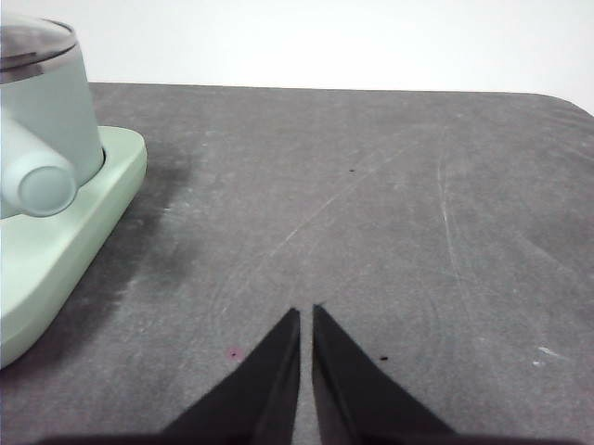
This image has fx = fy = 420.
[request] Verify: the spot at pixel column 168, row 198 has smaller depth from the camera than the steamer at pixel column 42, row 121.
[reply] no
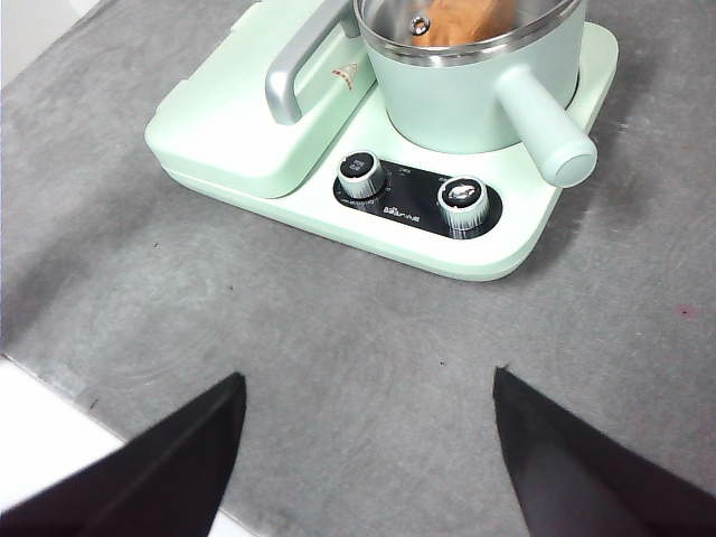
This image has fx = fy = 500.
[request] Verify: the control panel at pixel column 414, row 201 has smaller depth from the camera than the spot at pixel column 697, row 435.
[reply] no
